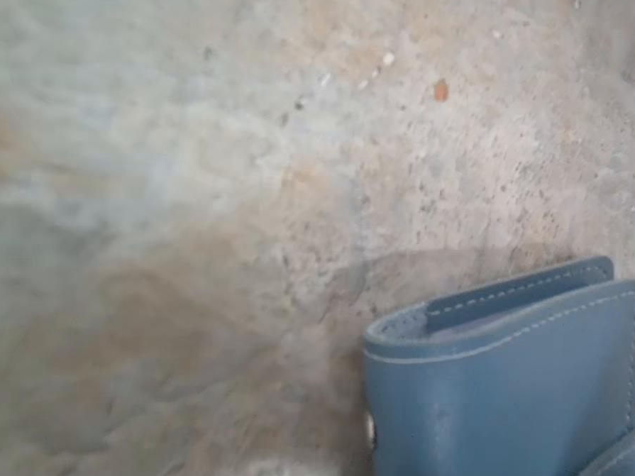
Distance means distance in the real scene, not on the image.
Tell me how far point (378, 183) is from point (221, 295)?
0.032 meters

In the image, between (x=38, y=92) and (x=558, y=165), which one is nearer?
(x=38, y=92)

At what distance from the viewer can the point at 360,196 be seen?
8.6 cm

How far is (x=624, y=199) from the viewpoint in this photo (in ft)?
0.391

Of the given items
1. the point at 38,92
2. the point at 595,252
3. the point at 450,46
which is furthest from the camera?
the point at 595,252

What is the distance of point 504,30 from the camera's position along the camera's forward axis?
0.097 meters

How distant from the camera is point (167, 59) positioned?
74 millimetres

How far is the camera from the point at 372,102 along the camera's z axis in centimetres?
8.6

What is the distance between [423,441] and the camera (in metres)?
0.076

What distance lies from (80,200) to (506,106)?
0.078 metres

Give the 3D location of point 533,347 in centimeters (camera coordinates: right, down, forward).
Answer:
(4.2, 2.0, 8.4)

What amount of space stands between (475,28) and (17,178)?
0.078 metres

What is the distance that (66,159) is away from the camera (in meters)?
0.070

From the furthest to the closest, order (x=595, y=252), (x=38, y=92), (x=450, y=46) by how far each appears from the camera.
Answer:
(x=595, y=252) → (x=450, y=46) → (x=38, y=92)

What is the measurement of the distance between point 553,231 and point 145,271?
0.087 meters

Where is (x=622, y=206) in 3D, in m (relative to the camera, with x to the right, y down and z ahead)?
(0.085, -0.009, 0.119)

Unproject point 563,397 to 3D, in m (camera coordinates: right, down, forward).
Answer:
(0.052, 0.032, 0.089)

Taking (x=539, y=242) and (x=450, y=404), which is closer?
(x=450, y=404)

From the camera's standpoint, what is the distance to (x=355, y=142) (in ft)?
0.279

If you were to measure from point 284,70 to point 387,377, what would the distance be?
48mm

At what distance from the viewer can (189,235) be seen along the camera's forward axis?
0.248 ft

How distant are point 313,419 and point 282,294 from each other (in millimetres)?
22
